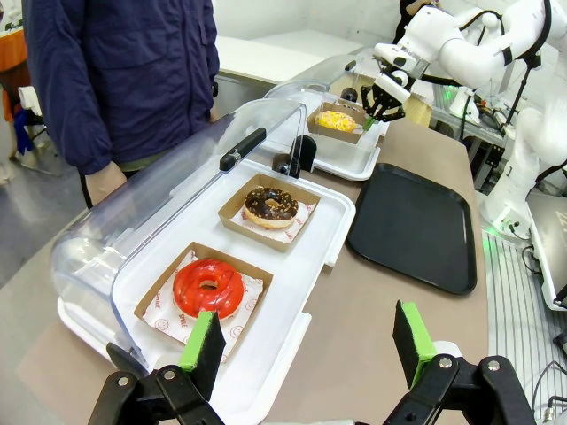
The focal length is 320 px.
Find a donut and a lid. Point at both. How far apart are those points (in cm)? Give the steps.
Donut: at (207, 285), depth ≈ 41.0 cm
Lid: at (111, 234), depth ≈ 26.3 cm
Gap across the image ≈ 8.9 cm
Depth gap = 41.0 − 26.3 = 14.7 cm
Straight-line distance = √(gap across the image² + depth gap²) = √(8.9² + 14.7²) = 17.2 cm
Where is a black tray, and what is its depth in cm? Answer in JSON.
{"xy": [412, 227], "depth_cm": 60.9}
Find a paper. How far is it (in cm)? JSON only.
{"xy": [162, 314], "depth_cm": 38.4}
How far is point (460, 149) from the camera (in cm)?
98.3
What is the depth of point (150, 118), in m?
0.56
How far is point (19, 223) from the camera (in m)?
1.42
